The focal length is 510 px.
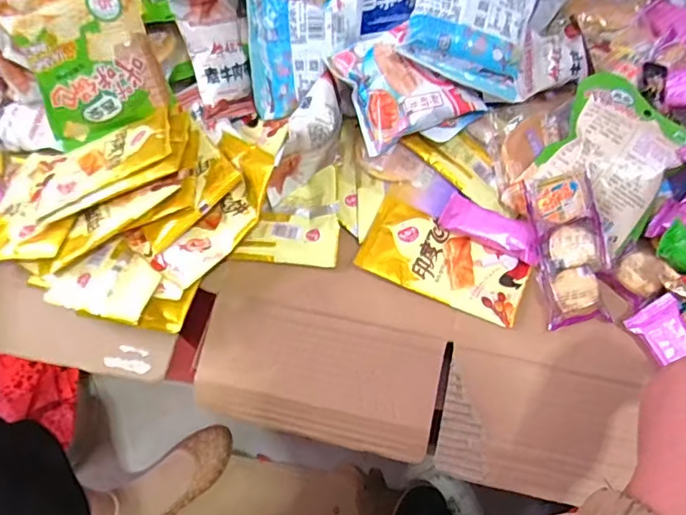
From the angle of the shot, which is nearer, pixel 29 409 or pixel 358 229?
pixel 358 229

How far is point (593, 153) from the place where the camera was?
44.6 centimetres

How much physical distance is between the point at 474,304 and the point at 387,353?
9.0 cm

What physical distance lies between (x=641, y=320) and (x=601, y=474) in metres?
0.14

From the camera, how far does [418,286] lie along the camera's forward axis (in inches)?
18.13

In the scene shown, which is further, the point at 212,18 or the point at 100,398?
the point at 100,398

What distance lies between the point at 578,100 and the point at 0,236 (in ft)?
1.84

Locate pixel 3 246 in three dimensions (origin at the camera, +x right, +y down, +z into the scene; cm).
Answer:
(-31.7, -0.7, 52.4)

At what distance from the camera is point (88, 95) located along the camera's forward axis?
1.788 ft

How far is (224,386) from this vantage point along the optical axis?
0.47m

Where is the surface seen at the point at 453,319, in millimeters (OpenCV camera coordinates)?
(100, 56, 446)

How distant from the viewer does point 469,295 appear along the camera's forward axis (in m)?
0.45

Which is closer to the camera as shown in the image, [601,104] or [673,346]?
[673,346]

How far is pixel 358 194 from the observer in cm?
51.3

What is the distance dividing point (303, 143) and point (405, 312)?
18.1 centimetres

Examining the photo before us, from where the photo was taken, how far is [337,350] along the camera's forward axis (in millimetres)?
458

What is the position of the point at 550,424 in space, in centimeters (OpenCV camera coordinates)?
(17.8, 14.3, 41.0)

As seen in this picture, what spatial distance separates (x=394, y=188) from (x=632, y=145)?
219 millimetres

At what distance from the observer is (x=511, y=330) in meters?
0.43

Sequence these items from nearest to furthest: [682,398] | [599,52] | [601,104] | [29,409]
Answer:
[682,398]
[601,104]
[599,52]
[29,409]

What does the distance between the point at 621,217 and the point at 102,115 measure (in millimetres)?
512

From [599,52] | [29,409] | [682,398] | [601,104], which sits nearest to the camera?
[682,398]

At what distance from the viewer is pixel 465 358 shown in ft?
1.43
